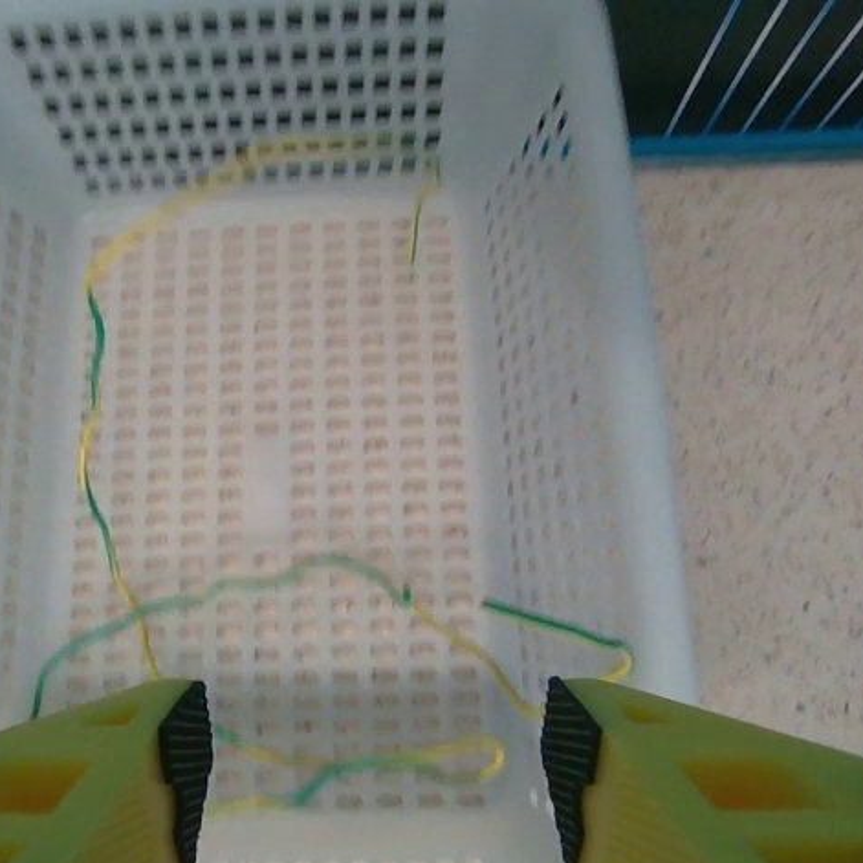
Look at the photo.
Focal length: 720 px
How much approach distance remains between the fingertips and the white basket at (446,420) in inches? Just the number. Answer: 8.5
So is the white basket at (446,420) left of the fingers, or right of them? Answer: right
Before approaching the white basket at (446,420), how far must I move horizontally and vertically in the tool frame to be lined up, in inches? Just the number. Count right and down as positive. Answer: 1.3, 2.2
